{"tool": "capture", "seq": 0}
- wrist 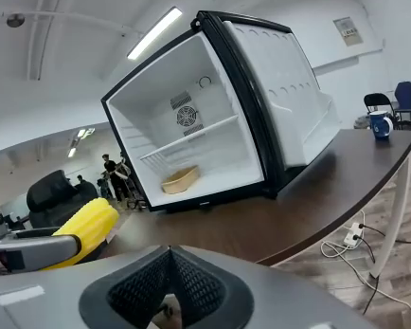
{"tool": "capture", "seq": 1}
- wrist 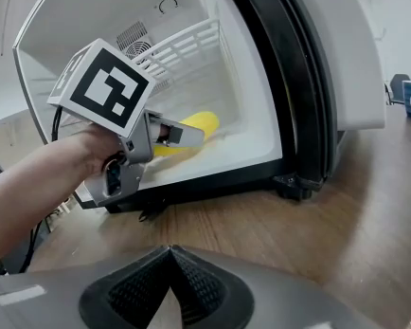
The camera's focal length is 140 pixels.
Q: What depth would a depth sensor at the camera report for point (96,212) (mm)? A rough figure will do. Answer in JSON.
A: {"answer_mm": 282}
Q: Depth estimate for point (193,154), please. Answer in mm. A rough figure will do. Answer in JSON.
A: {"answer_mm": 244}
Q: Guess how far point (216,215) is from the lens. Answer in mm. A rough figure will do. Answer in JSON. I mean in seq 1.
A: {"answer_mm": 184}
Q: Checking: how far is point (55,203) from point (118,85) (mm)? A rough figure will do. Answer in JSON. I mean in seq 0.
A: {"answer_mm": 729}
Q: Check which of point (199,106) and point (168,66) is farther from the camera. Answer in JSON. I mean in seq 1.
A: {"answer": "point (199,106)"}
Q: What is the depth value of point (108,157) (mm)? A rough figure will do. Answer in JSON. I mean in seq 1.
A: {"answer_mm": 137}
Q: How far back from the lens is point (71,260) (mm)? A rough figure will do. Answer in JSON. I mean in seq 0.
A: {"answer_mm": 93}
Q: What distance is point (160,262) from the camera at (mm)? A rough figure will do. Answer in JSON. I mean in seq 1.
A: {"answer_mm": 86}
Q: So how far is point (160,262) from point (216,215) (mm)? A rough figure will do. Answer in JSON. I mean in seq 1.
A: {"answer_mm": 108}
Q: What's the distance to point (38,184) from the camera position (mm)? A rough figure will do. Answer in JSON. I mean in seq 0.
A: {"answer_mm": 479}
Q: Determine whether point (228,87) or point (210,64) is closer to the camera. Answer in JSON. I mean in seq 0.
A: {"answer": "point (228,87)"}
